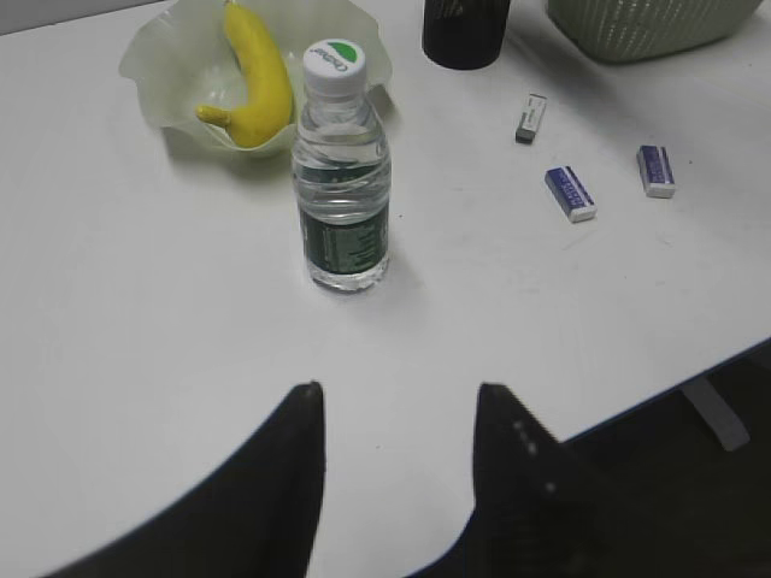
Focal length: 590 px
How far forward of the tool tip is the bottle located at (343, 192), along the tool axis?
0.218 m
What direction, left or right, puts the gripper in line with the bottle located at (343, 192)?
Left
